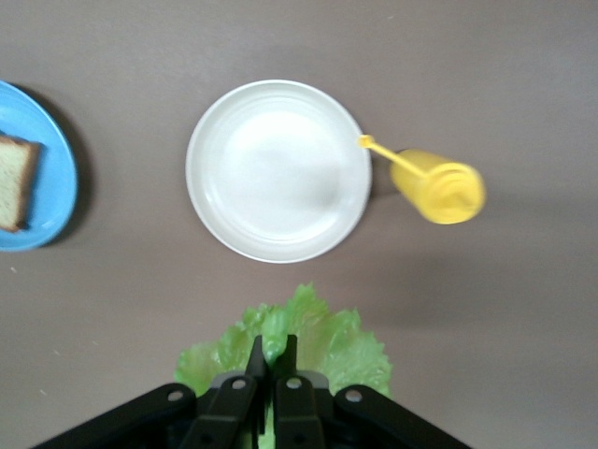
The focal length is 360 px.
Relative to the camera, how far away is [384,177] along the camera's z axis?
411 mm

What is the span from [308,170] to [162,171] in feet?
0.57

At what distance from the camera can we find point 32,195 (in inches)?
17.06

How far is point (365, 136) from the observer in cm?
36.8

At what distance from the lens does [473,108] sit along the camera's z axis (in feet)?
1.26

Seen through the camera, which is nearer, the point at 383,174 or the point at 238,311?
the point at 383,174

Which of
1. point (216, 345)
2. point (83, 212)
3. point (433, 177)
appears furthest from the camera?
point (83, 212)

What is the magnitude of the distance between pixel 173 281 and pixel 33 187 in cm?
19.9

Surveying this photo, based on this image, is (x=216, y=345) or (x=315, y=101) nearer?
(x=216, y=345)

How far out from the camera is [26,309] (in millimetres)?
489

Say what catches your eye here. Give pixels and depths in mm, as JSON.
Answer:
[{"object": "blue plate", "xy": [50, 178], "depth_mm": 427}, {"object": "lettuce", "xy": [322, 339], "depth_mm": 173}]

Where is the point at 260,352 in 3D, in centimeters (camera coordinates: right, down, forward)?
(-1.6, 4.9, 14.2)

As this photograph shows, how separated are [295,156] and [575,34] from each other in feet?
1.00

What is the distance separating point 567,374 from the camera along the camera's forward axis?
0.47 meters

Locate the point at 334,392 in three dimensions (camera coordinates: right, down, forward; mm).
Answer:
(15, 79, 171)

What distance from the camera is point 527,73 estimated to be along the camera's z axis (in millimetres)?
371

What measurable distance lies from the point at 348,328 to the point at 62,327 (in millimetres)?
483

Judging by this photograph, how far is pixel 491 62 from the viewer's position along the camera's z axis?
371 millimetres
